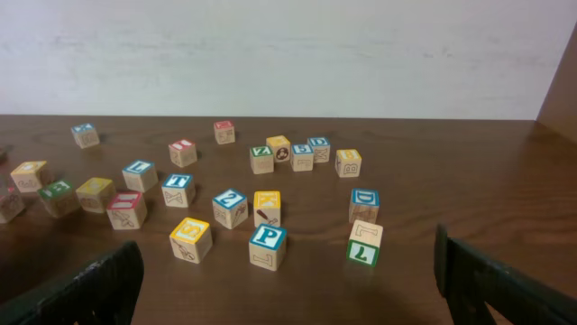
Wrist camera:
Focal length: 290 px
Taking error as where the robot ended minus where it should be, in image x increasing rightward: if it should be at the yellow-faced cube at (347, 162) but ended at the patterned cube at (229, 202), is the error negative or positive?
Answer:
negative
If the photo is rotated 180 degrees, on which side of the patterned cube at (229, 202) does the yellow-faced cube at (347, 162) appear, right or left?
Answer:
left
